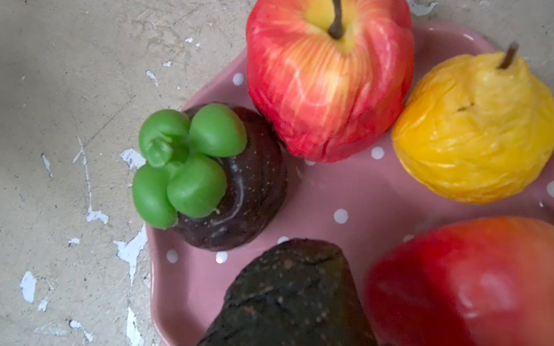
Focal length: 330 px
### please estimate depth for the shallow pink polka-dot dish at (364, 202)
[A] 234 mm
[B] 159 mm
[B]

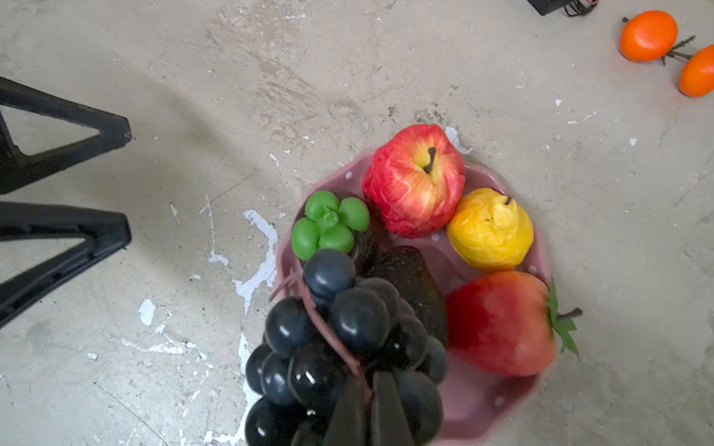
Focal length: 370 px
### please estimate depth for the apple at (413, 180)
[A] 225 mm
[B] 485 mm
[A]

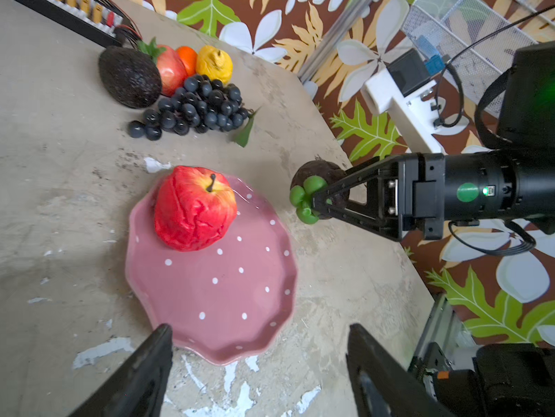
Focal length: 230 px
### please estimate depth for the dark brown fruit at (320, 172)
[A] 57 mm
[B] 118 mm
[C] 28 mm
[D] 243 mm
[D]

